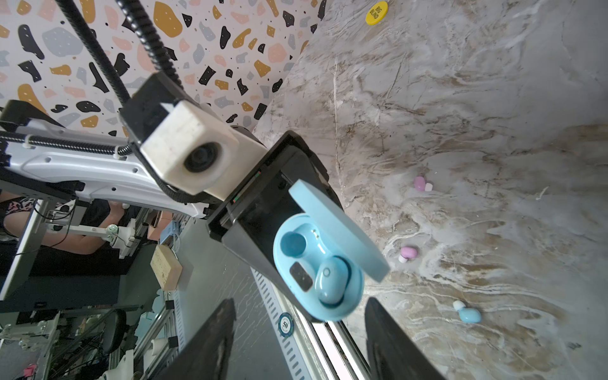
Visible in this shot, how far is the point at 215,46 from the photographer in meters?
0.590

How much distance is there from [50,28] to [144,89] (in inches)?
24.26

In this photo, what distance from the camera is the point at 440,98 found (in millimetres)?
348

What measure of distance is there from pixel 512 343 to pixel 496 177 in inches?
7.08

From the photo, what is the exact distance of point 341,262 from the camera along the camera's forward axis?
0.358 feet

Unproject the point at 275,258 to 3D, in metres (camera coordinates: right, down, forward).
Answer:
(-0.014, 0.040, 0.128)

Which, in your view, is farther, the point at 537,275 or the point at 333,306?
the point at 537,275

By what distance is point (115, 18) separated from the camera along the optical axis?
0.475 metres

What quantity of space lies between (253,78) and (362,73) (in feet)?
1.211

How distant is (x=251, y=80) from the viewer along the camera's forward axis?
68.3cm

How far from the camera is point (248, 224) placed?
0.156 m

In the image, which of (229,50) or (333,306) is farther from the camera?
(229,50)

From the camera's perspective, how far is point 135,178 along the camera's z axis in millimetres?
269

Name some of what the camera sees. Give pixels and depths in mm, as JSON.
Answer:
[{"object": "loose blue earbud", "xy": [469, 314], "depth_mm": 252}]

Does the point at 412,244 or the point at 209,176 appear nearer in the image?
the point at 209,176

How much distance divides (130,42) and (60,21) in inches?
4.50

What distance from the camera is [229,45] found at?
60.5 cm

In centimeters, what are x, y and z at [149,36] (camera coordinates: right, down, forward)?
(-7.9, -7.6, 11.3)
